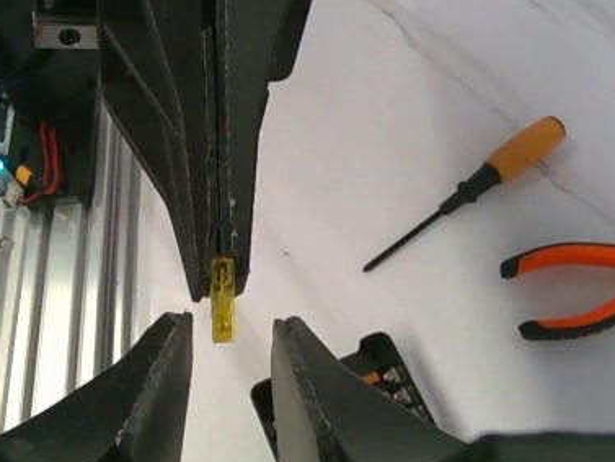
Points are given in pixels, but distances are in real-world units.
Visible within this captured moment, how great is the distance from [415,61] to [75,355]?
32.7 centimetres

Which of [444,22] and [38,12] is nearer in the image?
[38,12]

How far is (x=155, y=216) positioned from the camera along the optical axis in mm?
456

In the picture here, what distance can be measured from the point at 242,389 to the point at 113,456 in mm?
329

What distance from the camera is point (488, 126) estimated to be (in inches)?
18.24

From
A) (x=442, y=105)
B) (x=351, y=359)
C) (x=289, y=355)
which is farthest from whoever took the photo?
(x=442, y=105)

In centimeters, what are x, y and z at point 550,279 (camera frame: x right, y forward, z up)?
(14.6, 40.4, -3.0)

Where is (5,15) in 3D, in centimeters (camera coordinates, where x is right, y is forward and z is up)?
(-18.8, 38.4, 13.4)

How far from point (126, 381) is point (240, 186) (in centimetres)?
6.4

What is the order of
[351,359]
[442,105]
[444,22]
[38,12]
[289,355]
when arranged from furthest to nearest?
1. [444,22]
2. [442,105]
3. [351,359]
4. [38,12]
5. [289,355]

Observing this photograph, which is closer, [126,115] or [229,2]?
[229,2]

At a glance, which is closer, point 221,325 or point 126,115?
point 221,325

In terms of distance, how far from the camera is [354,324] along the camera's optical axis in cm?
40.0

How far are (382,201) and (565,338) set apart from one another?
14.1 cm

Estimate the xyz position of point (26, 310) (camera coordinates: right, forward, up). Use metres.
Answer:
(-0.195, 0.426, -0.056)

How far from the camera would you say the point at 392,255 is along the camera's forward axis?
0.421 meters

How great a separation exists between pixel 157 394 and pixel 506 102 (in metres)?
0.428

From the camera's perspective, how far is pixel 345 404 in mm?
91

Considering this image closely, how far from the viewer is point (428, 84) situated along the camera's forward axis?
0.487 meters

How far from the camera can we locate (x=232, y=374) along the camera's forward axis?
39.1 centimetres

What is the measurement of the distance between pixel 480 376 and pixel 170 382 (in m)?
0.307

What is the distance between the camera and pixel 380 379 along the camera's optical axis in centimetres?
35.5

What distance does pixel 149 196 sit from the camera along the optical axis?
0.465 metres
